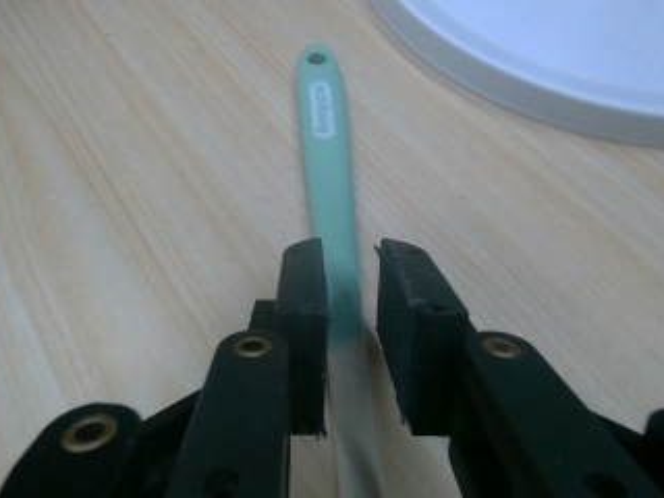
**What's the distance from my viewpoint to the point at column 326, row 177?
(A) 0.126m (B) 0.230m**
A

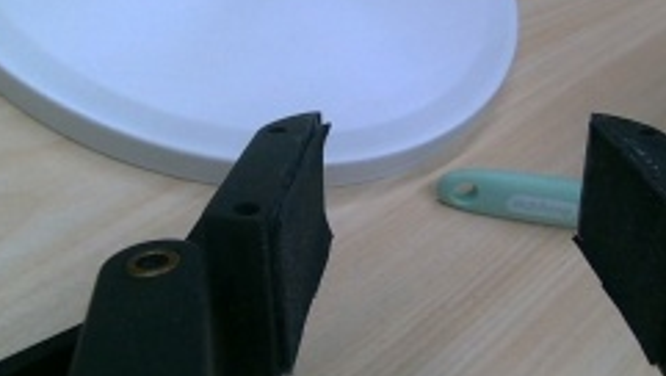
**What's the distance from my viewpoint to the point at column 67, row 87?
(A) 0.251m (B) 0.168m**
B

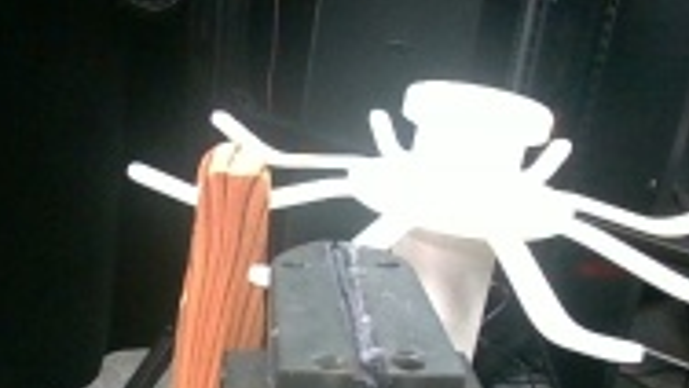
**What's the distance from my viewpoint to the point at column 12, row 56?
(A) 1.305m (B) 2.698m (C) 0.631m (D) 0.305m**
A

